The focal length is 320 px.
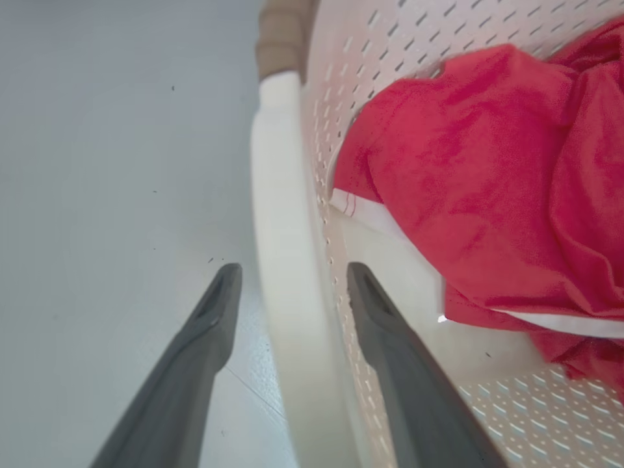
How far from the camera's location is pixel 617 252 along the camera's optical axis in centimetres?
16.1

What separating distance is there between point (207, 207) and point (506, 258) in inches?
7.15

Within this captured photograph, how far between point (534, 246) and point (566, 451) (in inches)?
4.04

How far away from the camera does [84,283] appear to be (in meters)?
0.207

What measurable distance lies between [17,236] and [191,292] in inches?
4.86

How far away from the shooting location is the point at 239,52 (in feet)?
0.678

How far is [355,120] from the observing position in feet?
0.624

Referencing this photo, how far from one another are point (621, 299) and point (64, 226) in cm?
32.3

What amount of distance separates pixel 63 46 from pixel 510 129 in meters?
0.280

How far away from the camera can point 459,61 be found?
0.173m

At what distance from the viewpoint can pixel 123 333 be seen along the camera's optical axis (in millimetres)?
209

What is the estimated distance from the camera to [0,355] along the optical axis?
205mm

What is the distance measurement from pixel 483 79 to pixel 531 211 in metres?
0.078

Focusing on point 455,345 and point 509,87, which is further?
point 455,345

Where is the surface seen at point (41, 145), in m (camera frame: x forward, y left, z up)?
(0.203, 0.177, 0.059)

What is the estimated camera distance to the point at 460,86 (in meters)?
0.181

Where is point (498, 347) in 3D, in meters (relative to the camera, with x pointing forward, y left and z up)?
(0.209, -0.123, -0.075)

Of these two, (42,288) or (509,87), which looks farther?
(42,288)

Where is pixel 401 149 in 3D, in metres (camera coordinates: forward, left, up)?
(0.194, -0.054, 0.050)

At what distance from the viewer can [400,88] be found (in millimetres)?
181

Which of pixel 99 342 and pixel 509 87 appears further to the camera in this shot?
pixel 99 342
